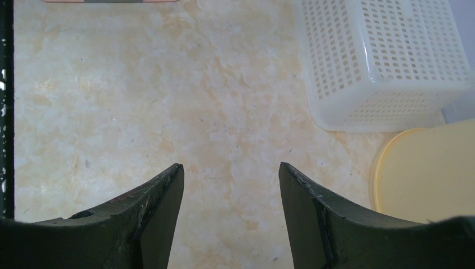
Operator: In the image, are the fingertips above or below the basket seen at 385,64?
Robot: The fingertips appear below the basket seen at 385,64 in the image.
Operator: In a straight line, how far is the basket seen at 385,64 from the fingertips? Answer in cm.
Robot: It measures 29.6 centimeters.
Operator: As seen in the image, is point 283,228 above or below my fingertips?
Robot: In the image, point 283,228 is below the fingertips.
